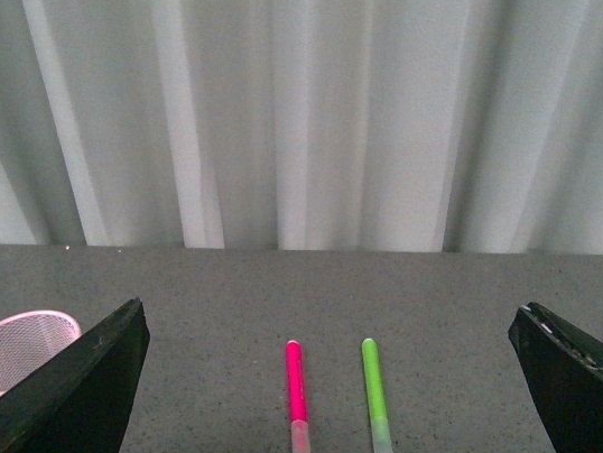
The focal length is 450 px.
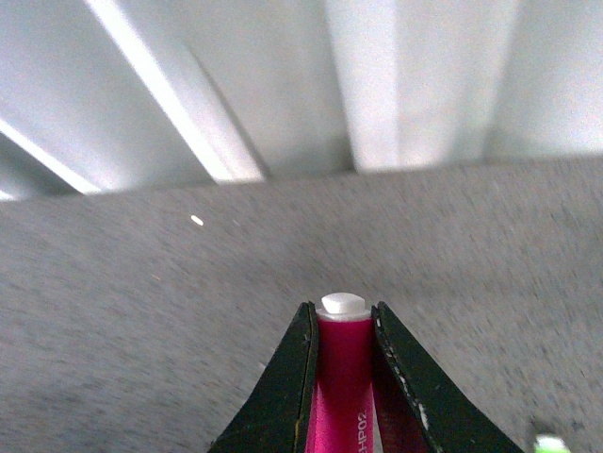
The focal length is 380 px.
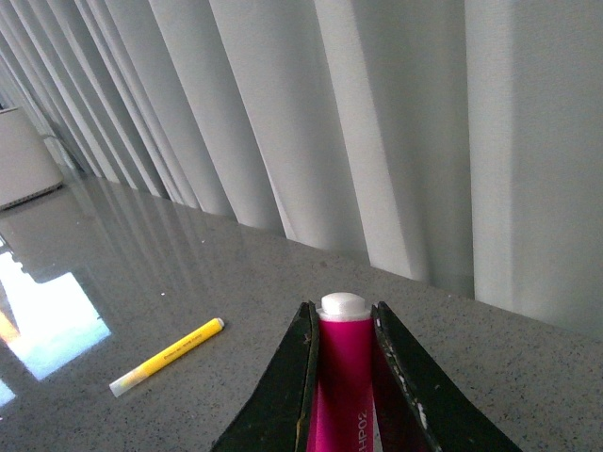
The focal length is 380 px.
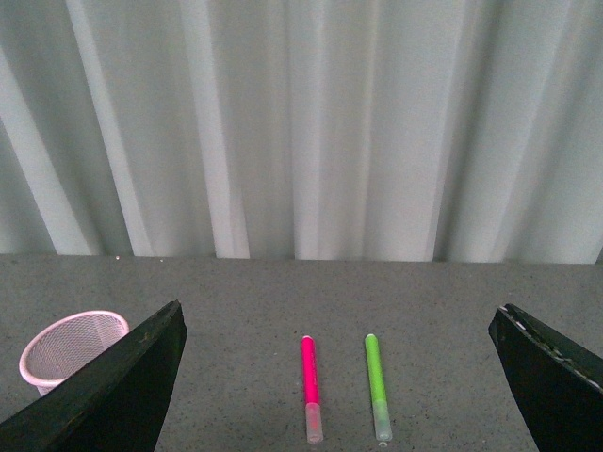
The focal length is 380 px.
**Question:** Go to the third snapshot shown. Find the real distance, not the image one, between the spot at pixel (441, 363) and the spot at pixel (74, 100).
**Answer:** It comes to 1.269m.

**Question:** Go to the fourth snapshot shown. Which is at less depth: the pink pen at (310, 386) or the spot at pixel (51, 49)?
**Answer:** The pink pen at (310, 386), I think.

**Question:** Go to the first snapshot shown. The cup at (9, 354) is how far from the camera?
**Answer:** 0.362m from the camera.

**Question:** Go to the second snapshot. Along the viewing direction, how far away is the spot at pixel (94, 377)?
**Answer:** It's roughly 0.260m from the lens.

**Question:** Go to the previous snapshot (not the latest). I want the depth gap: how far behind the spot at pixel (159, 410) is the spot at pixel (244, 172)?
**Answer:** The spot at pixel (244, 172) is farther by 0.257m.

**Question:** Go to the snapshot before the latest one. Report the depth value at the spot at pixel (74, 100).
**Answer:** Looks like 1.147m.

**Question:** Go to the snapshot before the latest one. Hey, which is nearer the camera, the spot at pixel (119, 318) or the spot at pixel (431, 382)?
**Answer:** The spot at pixel (431, 382) is the nearer one.

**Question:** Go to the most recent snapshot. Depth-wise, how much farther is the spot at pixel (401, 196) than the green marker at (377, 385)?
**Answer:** 0.185m behind.

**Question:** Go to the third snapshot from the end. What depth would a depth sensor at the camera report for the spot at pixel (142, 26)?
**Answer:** 0.207m, roughly.

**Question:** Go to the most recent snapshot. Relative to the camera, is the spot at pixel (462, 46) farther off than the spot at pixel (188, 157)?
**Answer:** Nope

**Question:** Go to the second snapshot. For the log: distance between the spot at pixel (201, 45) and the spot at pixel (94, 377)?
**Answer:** They're about 0.237m apart.

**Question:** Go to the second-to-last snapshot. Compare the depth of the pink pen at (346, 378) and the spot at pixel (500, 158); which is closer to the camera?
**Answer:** The pink pen at (346, 378) is the nearer one.

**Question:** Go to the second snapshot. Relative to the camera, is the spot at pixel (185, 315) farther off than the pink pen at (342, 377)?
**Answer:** Yep

